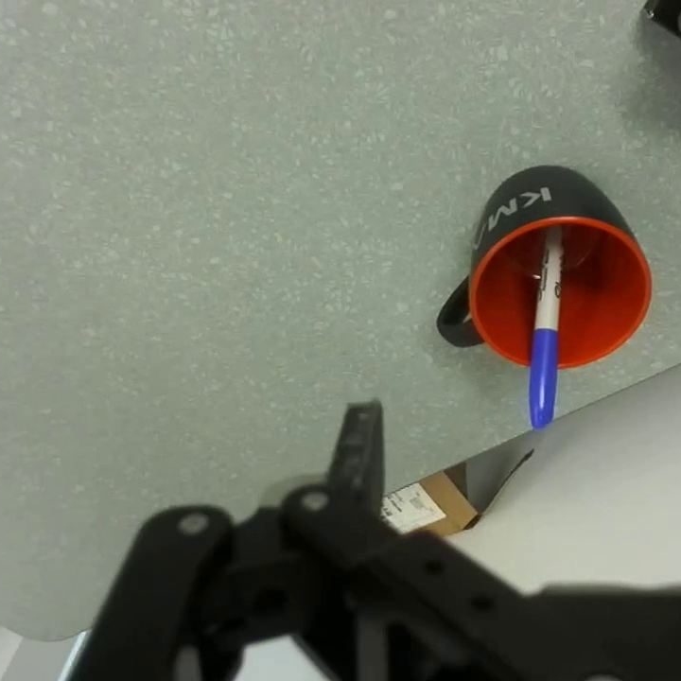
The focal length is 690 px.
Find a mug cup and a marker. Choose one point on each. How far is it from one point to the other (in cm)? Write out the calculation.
Mug cup: pixel (615, 298), depth ≈ 36.9 cm
Marker: pixel (545, 327), depth ≈ 35.5 cm
Offset in the image plane ≈ 4.3 cm
Depth offset = 36.9 − 35.5 = 1.4 cm
Straight-line distance = √(offset in the image plane² + depth offset²) = √(4.3² + 1.4²) = 4.5 cm
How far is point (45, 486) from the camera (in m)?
0.572
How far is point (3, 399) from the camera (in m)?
0.515
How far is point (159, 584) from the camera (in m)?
0.095
